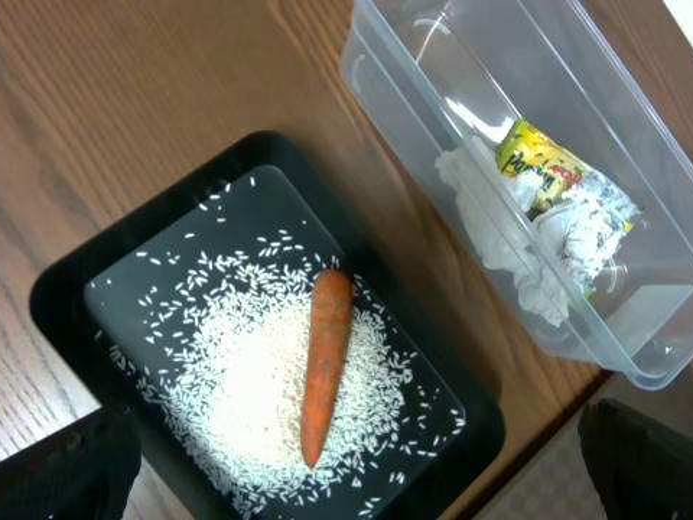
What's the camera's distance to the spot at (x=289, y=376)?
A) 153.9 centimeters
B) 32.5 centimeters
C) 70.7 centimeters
B
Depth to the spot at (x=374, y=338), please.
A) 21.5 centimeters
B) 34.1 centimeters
B
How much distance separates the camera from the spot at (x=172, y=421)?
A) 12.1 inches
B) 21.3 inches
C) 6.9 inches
A
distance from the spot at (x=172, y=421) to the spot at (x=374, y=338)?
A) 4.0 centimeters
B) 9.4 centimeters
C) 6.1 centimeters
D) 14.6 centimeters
D
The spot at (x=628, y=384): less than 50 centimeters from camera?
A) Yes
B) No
A
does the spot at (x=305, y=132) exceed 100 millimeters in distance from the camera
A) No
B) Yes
B
